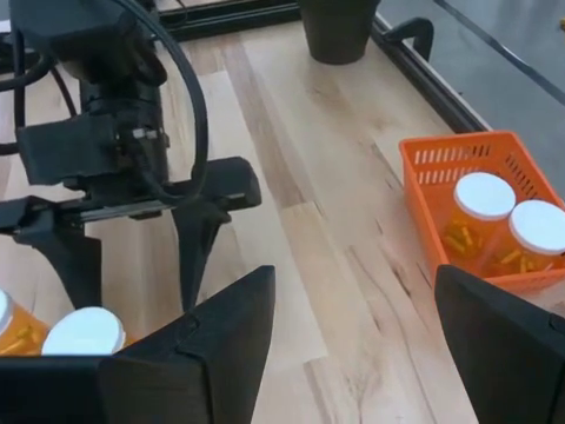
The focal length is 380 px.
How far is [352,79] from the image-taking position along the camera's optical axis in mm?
509

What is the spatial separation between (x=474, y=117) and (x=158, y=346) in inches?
17.82

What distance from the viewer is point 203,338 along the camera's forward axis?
0.07 metres

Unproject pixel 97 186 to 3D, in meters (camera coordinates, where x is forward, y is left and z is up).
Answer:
(0.274, 0.125, 0.017)

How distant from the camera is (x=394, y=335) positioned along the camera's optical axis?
11.41 inches

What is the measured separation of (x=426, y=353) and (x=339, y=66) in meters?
0.40

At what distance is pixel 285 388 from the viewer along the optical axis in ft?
0.90

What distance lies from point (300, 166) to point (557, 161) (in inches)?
61.95

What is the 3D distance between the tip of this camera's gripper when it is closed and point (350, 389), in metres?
0.20

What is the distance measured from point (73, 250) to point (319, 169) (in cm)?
23.7

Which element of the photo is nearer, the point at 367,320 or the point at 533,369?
the point at 533,369

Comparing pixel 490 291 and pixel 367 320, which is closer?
pixel 490 291

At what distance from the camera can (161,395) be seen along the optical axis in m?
0.05

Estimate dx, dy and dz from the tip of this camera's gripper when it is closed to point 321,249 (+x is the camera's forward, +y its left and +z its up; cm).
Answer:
(23.8, -1.5, -1.4)

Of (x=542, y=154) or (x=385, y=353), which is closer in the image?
(x=385, y=353)

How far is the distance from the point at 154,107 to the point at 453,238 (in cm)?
26.3

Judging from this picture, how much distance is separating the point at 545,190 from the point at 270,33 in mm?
466

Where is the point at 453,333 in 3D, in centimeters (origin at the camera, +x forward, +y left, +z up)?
(9.0, -4.2, -3.0)

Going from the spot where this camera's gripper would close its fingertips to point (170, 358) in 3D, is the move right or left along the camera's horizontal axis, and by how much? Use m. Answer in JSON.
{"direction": "left", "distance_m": 0.038}

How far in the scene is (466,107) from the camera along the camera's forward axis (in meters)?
0.43

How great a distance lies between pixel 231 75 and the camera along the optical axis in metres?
0.53

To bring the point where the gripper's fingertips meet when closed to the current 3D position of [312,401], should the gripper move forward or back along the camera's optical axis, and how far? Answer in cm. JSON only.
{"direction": "forward", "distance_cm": 16.0}

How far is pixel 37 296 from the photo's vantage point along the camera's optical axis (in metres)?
0.34

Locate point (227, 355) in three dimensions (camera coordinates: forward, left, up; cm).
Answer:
(6.9, 0.9, -2.5)

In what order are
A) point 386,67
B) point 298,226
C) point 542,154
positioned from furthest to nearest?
point 542,154, point 386,67, point 298,226

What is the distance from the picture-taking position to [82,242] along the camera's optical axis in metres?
0.29

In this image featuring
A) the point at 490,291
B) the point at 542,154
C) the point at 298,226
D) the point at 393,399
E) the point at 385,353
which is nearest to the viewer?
the point at 490,291
